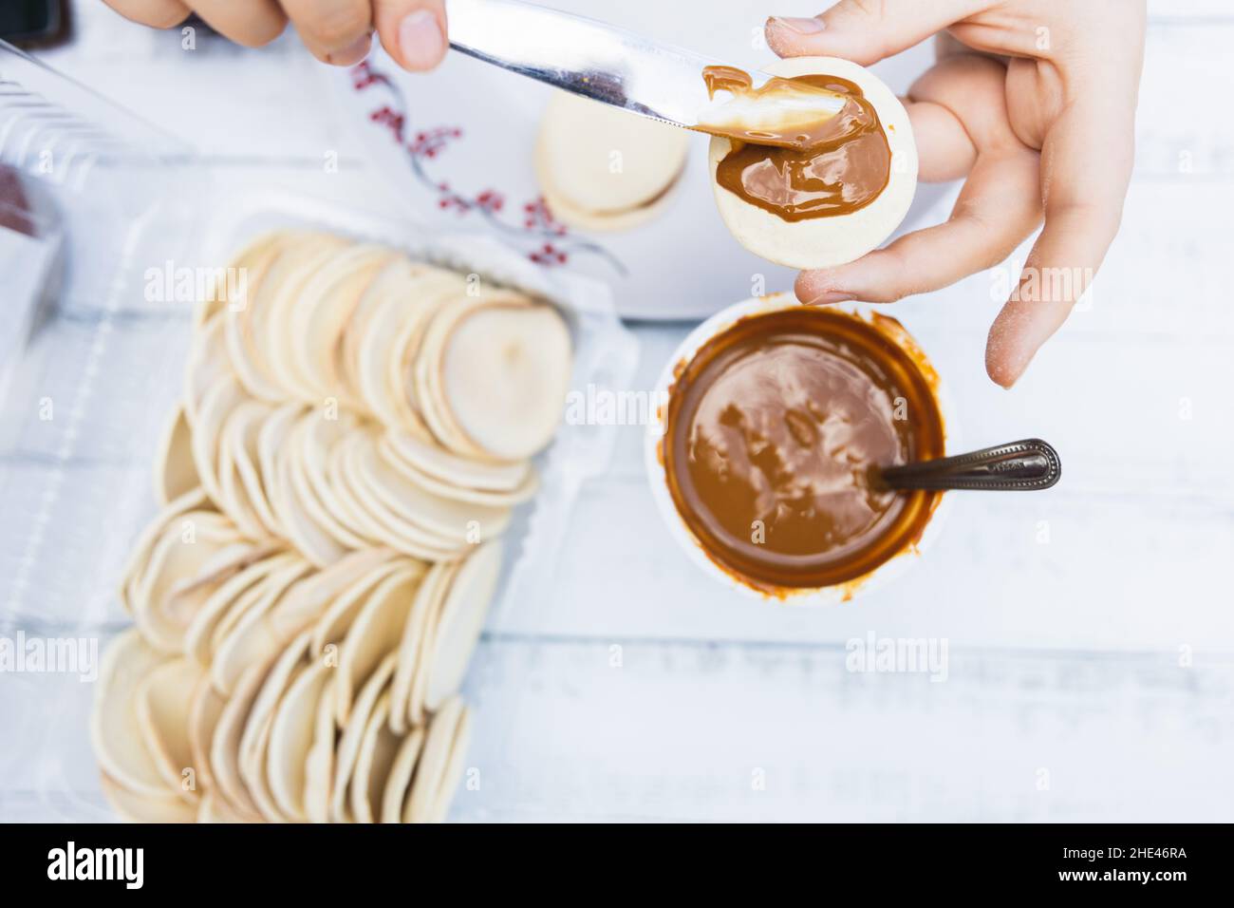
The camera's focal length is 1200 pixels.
Input: Find which of the surface at (438, 203) and the round cookie at (838, 227) lies farther from the camera.
Output: The surface at (438, 203).
Input: Order the metal spoon at (982, 468) and the surface at (673, 566) by distance to the camera: which is closest?
Output: The metal spoon at (982, 468).
Input: What's the z-distance of the surface at (1160, 625) from the camera in centimeters?
Output: About 47.1 cm.
Input: The surface at (468, 447) is less than 30 cm from camera, true?
Output: No.
Input: Now find how far the round cookie at (838, 227) is from the metal spoon at (982, 468). I need it in centimeters.
Output: About 8.6 cm.
